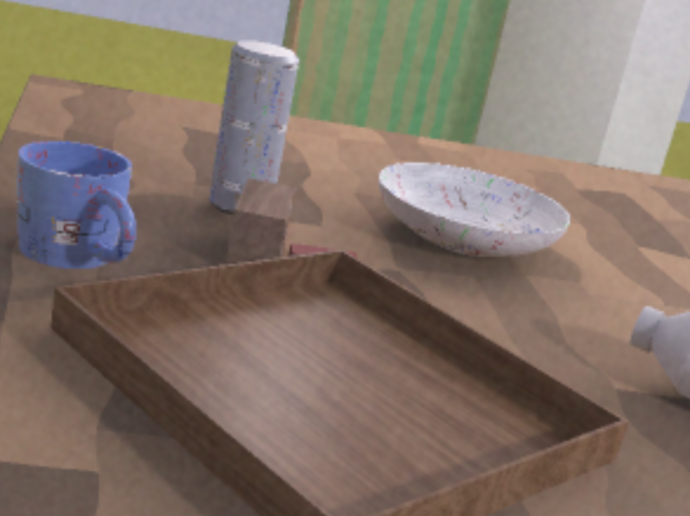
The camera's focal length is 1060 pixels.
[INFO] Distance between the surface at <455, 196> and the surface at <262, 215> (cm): 28.4 centimetres
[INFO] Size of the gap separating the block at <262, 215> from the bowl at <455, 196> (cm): 9.0 centimetres
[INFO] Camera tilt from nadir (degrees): 69°
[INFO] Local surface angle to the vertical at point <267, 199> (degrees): 90°
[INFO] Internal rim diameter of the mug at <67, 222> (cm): 6.7 centimetres
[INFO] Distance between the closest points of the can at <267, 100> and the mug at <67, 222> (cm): 12.4 centimetres
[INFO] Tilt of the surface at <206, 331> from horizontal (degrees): 0°
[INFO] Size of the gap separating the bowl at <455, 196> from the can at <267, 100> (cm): 8.5 centimetres
